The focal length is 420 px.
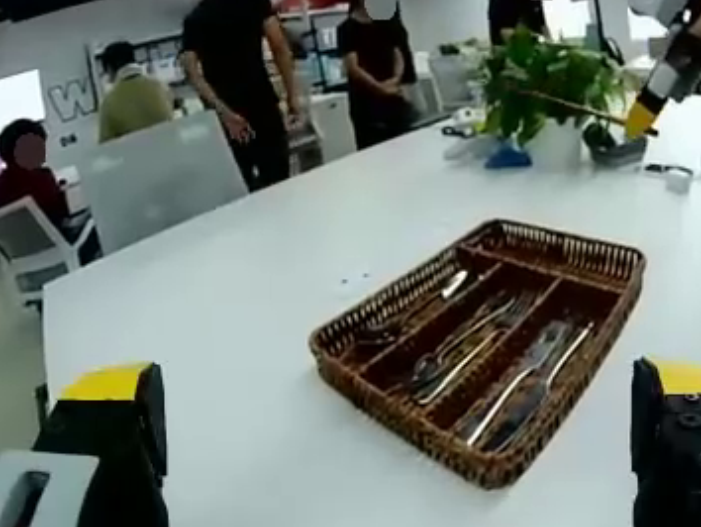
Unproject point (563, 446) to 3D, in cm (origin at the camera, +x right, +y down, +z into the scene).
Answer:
(18.1, 17.1, 31.2)

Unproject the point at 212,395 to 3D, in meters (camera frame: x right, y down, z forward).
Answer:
(-0.164, 0.161, 0.465)

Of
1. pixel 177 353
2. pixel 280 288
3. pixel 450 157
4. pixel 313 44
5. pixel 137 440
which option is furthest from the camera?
pixel 313 44

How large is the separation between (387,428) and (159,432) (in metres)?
0.316

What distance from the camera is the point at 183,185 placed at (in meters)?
1.070

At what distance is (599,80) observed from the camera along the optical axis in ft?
2.178

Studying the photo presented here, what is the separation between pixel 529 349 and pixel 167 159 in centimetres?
100.3

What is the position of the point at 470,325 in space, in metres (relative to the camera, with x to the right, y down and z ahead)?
(0.140, 0.077, 0.481)

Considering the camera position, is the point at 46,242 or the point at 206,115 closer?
the point at 206,115

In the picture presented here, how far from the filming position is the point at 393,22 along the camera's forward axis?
203.7 cm

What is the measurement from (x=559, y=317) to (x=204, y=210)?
941 millimetres

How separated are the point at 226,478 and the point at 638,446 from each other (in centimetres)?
37.1

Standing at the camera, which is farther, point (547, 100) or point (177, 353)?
point (547, 100)

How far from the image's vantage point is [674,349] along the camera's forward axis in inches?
13.87

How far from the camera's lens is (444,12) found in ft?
17.095

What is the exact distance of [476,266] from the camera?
0.550 m

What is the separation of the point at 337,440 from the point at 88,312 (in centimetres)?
58.1

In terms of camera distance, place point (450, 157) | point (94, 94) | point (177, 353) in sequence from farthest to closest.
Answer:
point (94, 94) → point (450, 157) → point (177, 353)

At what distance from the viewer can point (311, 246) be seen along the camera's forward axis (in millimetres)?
776

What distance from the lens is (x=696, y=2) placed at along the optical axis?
22.3 centimetres

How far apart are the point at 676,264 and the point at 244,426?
1.953 feet

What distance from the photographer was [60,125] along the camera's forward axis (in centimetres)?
395.7

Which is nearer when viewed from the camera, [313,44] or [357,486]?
[357,486]
